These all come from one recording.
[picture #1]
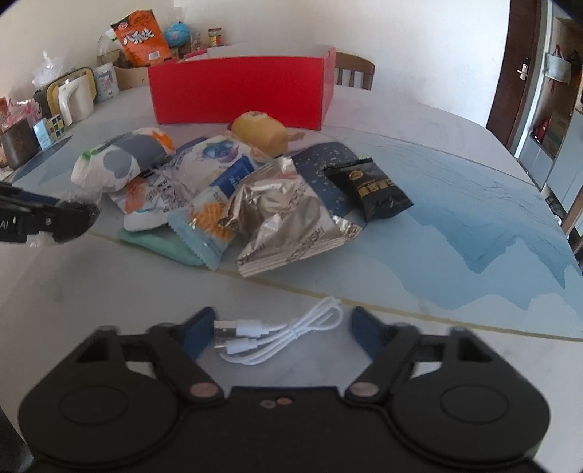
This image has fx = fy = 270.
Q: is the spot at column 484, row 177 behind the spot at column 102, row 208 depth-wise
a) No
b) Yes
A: b
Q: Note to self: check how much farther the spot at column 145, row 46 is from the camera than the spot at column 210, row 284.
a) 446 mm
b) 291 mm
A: a
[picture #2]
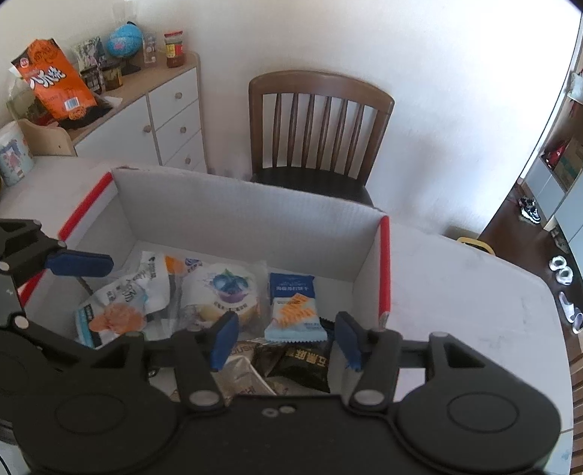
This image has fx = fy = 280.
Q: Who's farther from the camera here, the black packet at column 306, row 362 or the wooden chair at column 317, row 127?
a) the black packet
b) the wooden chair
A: b
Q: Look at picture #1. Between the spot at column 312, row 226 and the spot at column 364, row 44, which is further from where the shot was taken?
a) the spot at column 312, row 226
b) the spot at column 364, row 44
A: b
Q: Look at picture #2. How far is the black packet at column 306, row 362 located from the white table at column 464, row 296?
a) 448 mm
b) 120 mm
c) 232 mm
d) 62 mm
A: c
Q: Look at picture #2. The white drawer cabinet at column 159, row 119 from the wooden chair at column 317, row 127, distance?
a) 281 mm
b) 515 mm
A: b
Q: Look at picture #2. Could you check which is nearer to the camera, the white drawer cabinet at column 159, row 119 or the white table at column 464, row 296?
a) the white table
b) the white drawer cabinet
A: a
